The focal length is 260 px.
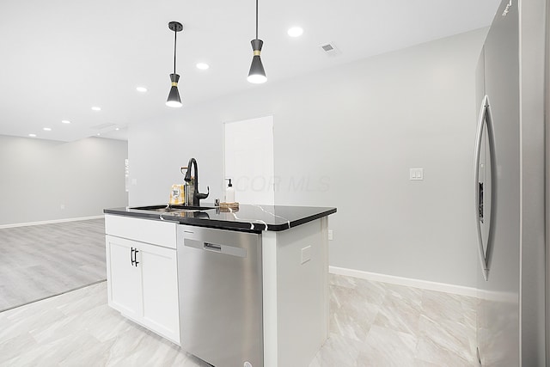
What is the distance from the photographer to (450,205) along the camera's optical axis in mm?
2600

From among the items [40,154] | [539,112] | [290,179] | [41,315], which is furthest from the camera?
[40,154]

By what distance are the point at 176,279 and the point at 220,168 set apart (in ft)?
9.09

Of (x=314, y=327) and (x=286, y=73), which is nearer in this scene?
(x=314, y=327)

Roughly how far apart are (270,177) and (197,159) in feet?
5.18

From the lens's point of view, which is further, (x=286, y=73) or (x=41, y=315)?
(x=286, y=73)

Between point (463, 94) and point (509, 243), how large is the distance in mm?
2216

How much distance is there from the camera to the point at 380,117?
294cm

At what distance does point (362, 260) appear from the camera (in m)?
3.04

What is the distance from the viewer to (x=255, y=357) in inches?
52.1

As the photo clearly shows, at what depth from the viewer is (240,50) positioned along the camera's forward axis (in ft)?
9.38

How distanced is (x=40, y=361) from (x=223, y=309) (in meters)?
1.31

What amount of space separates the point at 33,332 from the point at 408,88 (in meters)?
3.96

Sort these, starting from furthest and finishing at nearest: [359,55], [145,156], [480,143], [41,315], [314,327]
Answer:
1. [145,156]
2. [359,55]
3. [41,315]
4. [314,327]
5. [480,143]

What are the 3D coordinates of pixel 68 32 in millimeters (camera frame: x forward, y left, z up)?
(2438, 1906, 1395)

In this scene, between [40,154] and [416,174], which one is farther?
[40,154]

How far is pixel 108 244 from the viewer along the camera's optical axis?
216cm

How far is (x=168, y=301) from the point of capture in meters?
1.72

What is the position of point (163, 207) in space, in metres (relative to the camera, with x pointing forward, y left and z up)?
(2.44, 1.03, -0.22)

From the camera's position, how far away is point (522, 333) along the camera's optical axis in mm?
778

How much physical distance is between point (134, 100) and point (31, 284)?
2.94 meters

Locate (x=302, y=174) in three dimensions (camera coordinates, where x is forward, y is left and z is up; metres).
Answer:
(3.45, -0.35, 0.11)

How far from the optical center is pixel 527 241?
76 centimetres
